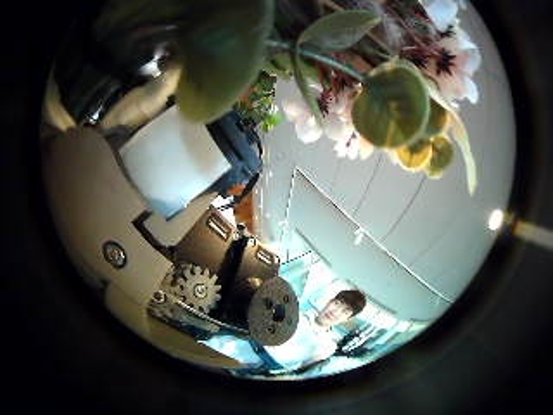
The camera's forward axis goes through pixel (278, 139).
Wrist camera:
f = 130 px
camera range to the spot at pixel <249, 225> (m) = 5.57
